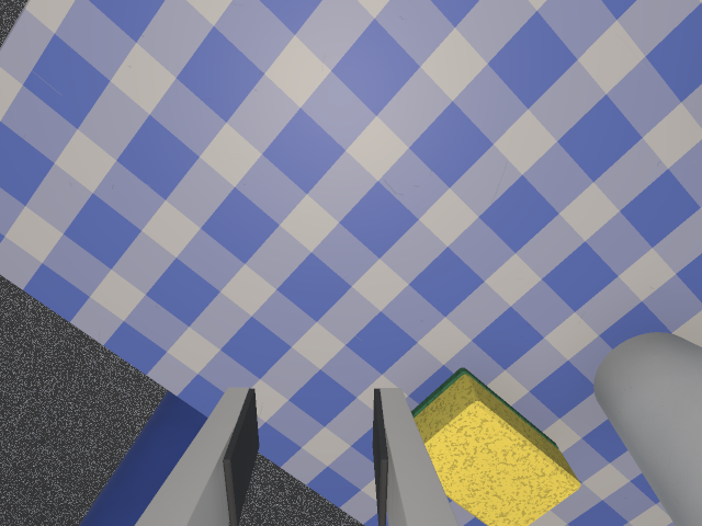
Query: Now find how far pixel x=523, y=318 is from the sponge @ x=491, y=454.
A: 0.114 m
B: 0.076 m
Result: B
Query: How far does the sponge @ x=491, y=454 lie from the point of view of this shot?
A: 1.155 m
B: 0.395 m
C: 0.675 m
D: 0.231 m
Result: D
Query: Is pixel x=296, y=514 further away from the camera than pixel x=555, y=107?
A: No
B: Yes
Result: B
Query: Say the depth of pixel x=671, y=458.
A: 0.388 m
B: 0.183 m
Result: B
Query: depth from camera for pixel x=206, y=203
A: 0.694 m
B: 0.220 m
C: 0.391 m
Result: B
